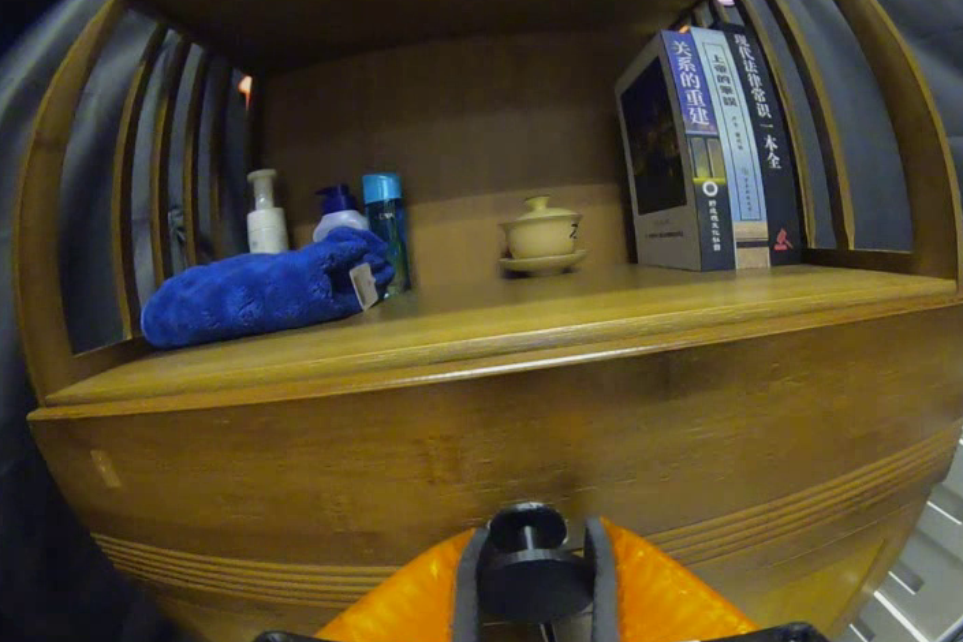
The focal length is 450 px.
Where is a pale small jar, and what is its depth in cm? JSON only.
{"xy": [542, 232], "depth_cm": 41.5}
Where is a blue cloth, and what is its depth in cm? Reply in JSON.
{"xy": [250, 294], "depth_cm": 24.7}
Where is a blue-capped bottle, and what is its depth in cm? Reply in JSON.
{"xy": [384, 208], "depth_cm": 42.5}
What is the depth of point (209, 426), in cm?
15.0
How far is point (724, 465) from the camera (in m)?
0.180
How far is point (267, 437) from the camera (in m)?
0.153
